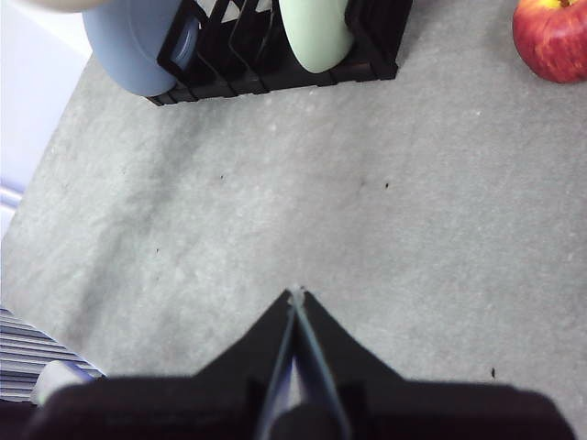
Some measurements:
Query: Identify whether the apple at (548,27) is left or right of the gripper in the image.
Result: right
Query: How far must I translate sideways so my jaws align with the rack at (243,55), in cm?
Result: left: 6.2 centimeters
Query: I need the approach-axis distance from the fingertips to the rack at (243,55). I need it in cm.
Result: 37.9 centimeters
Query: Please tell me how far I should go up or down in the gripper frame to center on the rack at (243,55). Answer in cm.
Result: up: 7.5 centimeters
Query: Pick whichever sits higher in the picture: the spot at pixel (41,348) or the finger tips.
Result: the finger tips
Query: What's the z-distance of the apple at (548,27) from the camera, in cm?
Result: 26.4 centimeters
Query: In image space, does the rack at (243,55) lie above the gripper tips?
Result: yes
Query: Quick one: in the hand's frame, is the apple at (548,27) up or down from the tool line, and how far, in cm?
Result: up: 9.1 centimeters
